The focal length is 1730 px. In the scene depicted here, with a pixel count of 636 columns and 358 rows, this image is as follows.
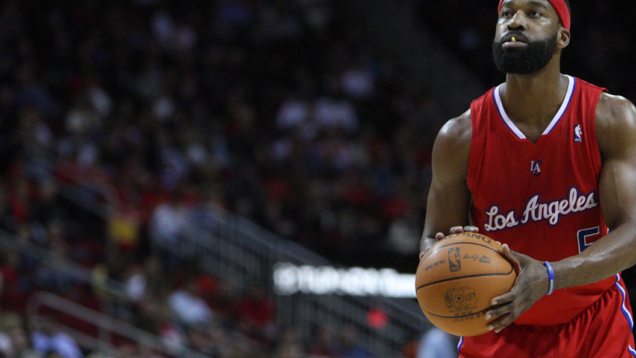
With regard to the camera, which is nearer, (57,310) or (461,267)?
(461,267)

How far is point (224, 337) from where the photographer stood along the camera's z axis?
23279mm

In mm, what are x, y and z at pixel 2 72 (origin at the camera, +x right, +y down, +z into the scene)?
(-5053, -1710, 27768)

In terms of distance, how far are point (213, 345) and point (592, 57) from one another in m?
16.9

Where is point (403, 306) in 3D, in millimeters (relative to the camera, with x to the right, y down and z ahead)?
(1273, 1902, 25907)

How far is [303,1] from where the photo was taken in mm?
39270

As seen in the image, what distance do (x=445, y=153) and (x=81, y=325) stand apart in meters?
14.2

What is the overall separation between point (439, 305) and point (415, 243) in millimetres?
19760

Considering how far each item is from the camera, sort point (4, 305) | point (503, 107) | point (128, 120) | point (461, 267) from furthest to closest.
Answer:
point (128, 120)
point (4, 305)
point (503, 107)
point (461, 267)

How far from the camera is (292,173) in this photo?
96.7 feet

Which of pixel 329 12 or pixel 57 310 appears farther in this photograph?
pixel 329 12

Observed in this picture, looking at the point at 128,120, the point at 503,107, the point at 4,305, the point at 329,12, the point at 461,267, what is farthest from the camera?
the point at 329,12

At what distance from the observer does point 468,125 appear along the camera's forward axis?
8191 mm

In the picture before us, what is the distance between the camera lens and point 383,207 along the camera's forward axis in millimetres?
29106

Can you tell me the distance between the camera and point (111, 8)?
111 ft

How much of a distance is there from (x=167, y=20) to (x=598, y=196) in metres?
27.9

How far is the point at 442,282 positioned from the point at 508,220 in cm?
100

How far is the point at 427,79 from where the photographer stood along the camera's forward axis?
133ft

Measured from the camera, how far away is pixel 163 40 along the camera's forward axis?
3441 cm

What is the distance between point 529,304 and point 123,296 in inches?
637

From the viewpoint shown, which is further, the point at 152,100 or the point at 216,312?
the point at 152,100

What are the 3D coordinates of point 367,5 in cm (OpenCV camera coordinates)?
(118, -417, 4176)

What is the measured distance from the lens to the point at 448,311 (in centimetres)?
702
